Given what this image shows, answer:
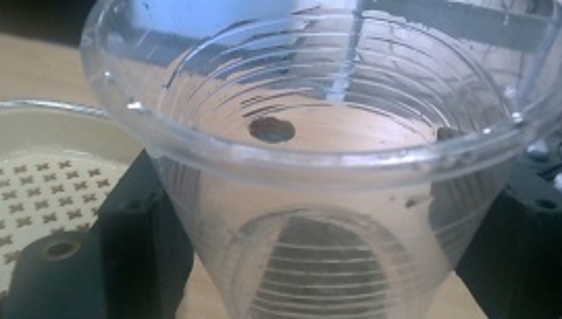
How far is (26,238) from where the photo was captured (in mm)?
207

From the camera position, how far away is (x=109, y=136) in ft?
0.83

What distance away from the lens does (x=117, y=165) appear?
25.2cm

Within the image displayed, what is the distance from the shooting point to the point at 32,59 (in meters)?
0.55

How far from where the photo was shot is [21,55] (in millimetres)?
558

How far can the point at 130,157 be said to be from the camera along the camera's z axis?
0.25 metres

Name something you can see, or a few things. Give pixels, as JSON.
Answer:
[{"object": "cup", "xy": [338, 144]}]
